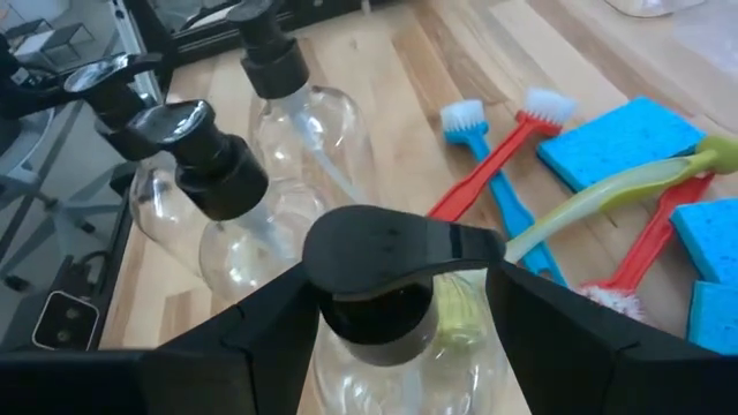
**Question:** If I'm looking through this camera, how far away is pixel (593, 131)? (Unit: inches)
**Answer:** 11.5 in

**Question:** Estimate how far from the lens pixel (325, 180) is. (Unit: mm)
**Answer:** 227 mm

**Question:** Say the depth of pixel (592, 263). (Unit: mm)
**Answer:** 248 mm

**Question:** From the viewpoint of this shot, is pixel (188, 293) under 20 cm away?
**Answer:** no

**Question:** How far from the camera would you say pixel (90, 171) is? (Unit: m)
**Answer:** 1.707 m

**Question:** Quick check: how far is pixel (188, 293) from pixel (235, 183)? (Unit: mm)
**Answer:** 201 mm

